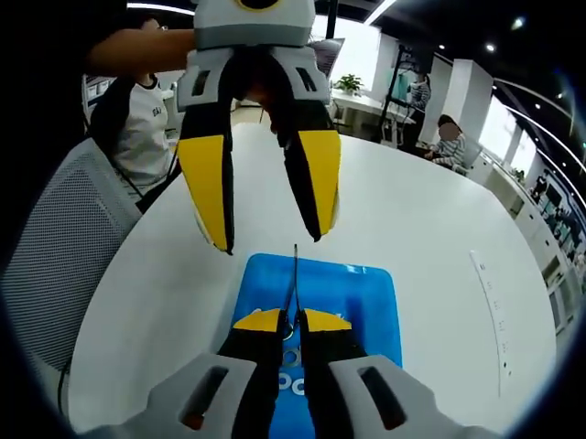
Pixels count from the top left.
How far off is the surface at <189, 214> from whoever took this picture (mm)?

roughly 248mm

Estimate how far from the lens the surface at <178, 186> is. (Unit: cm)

roughly 29.3cm

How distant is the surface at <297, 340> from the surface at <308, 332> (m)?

roughly 0.086m

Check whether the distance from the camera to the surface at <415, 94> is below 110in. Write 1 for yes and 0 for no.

1

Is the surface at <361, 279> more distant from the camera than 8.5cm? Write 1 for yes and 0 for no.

1

